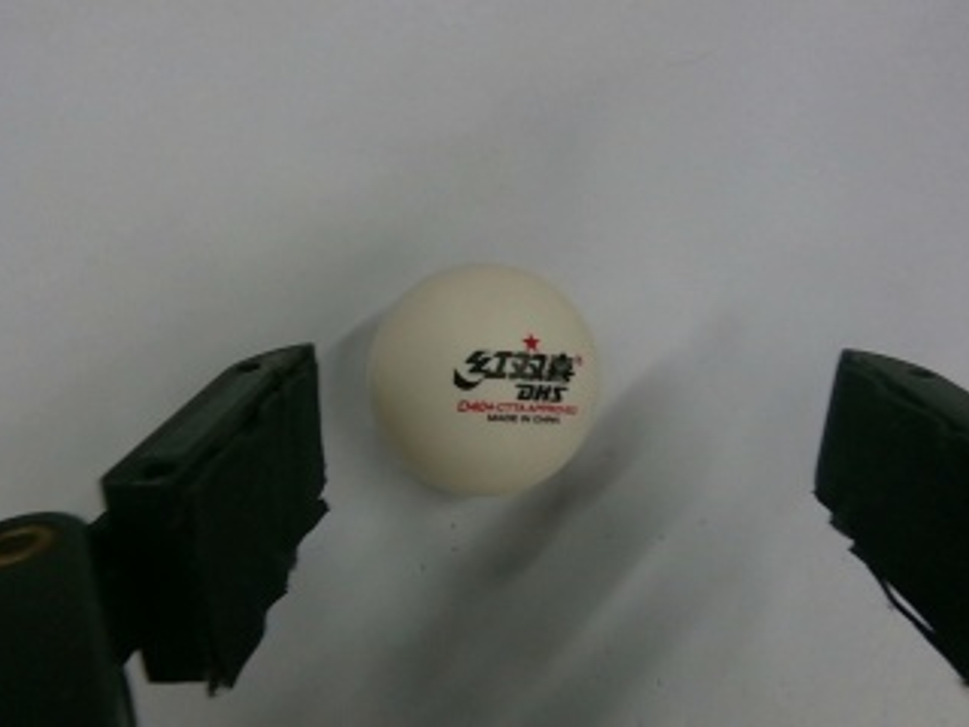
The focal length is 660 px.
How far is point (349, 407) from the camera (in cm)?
13.1
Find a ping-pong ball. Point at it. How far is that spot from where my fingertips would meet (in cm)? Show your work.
Where the fingertips would meet: pixel (567, 407), depth ≈ 11.4 cm
Ping-pong ball: pixel (482, 355), depth ≈ 9.5 cm
Forward = object depth − fingertip depth = 9.5 − 11.4 = -1.9 cm
Right of the fingertips ≈ -1.4 cm
Down from the fingertips ≈ -0.9 cm
Total distance = √(forward² + right² + down²) = √((-1.9)² + (-1.4)² + (-0.9)²) = 2.5 cm
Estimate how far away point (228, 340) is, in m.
0.133
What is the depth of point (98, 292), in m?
0.134
